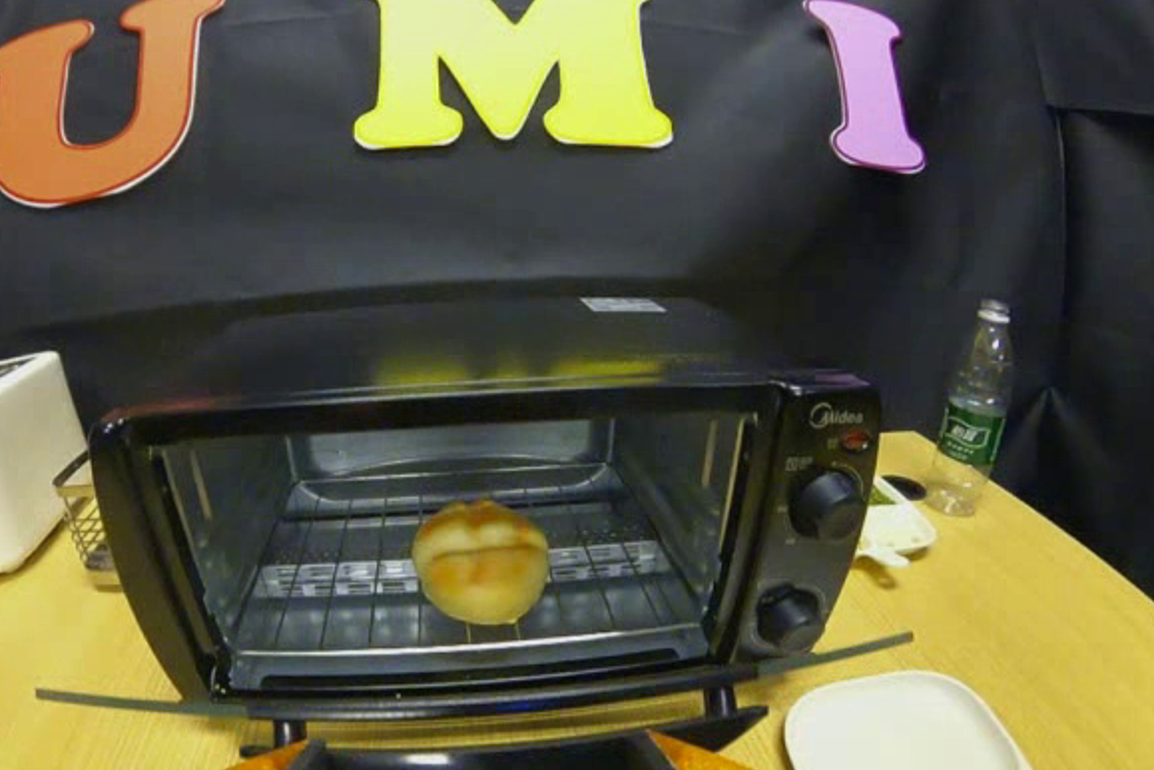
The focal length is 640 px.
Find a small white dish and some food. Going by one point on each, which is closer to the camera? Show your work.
Small white dish: at (899, 743), depth ≈ 24.5 cm
Food: at (483, 549), depth ≈ 28.8 cm
Depths: 24.5 < 28.8
Closer: small white dish
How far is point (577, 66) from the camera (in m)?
0.515
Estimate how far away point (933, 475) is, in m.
0.453
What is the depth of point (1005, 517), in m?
0.429
